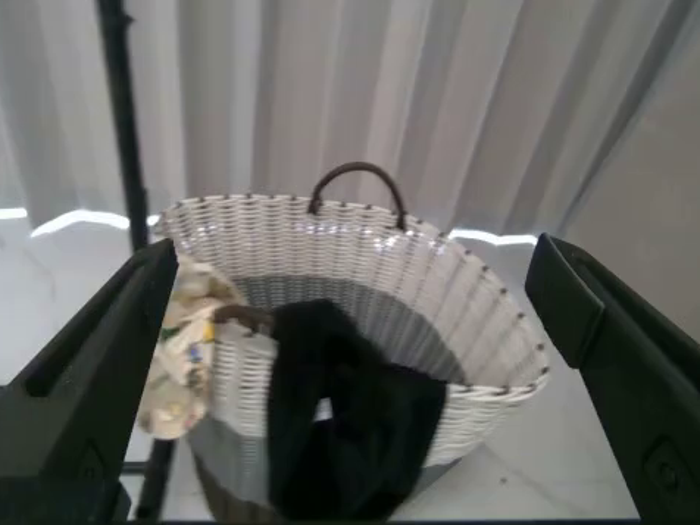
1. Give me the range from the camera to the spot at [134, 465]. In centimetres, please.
77.0 cm
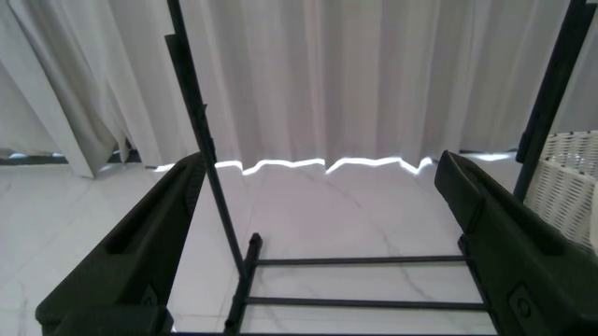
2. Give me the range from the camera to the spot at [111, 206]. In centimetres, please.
134.2 cm
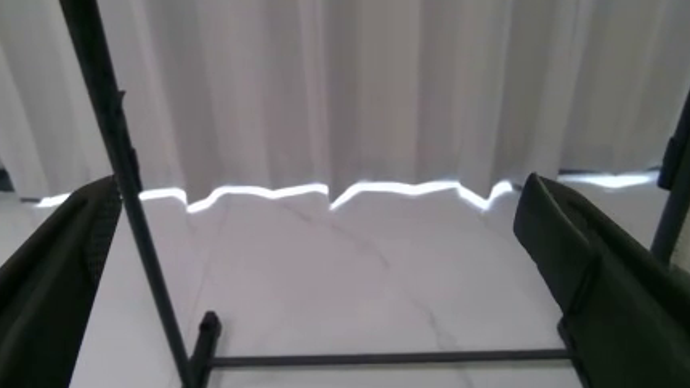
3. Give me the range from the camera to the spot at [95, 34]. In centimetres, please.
55.6 cm
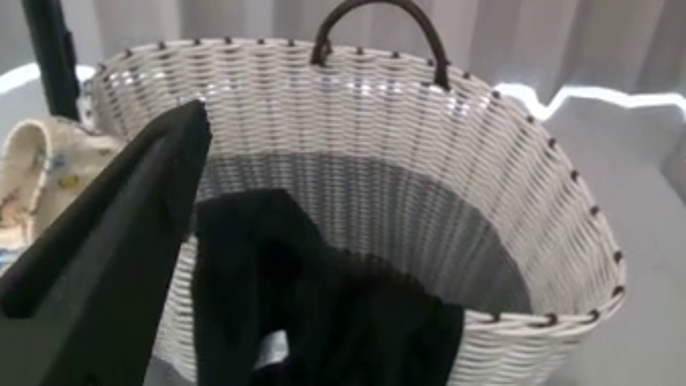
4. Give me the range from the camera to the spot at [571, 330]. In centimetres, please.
45.3 cm
